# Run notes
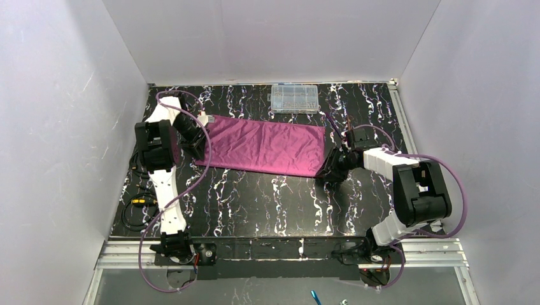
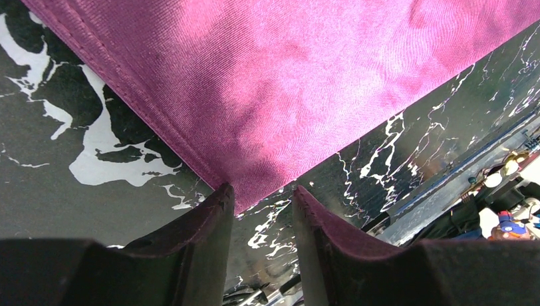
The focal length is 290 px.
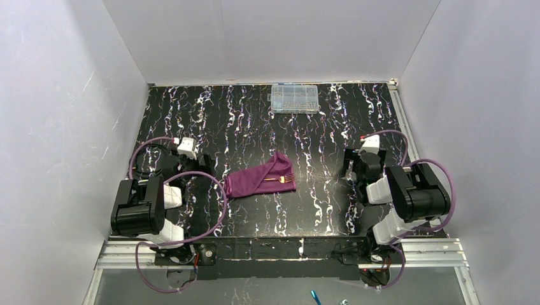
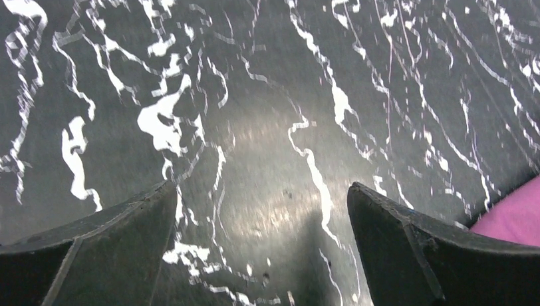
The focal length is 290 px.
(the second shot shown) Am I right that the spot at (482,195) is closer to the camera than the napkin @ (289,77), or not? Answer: No.
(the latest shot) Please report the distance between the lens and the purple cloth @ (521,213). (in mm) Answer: 171 millimeters.
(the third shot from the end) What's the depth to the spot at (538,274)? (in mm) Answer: 32 millimeters.
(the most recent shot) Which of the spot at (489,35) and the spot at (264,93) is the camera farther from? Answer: The spot at (489,35).
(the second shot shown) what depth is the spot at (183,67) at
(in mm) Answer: 91 millimeters.
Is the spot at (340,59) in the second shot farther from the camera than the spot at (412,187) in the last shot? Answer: No.
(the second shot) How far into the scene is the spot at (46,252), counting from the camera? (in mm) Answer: 32 millimeters.
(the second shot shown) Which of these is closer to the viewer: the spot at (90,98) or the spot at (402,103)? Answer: The spot at (90,98).
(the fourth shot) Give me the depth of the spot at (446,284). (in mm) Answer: 70 millimeters.
